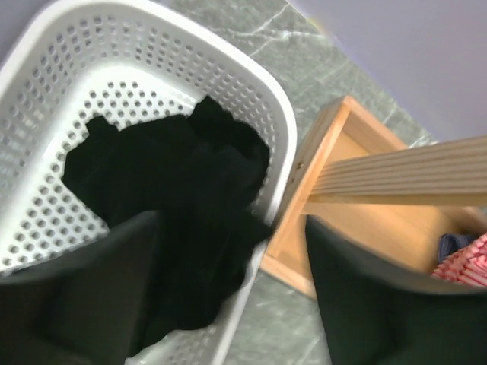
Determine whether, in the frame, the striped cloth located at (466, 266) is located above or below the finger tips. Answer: The striped cloth located at (466, 266) appears below the finger tips in the frame.
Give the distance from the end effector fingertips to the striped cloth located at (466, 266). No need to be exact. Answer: Distance is 397 millimetres.
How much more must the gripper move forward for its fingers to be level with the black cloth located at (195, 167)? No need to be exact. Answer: Around 101 millimetres forward.
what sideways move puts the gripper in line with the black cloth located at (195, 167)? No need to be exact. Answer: Approximately 38 millimetres to the left.
